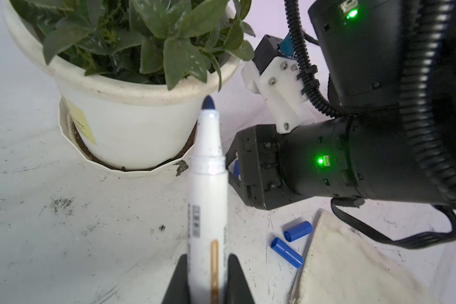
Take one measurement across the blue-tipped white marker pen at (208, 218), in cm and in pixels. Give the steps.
Real size ≈ 1.2 cm
Edge pixels: (188, 218), (227, 218)
Apparent size = 227 − 188 = 39 px
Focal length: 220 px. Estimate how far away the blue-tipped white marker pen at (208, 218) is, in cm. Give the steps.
Distance = focal length × real size / apparent size = 220 × 1.2 / 39 = 6.8 cm
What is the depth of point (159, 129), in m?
0.183
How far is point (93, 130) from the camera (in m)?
0.184
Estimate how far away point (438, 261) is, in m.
0.311
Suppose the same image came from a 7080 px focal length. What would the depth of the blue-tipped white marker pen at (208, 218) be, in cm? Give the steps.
Distance = focal length × real size / apparent size = 7080 × 1.2 / 39 = 217.8 cm
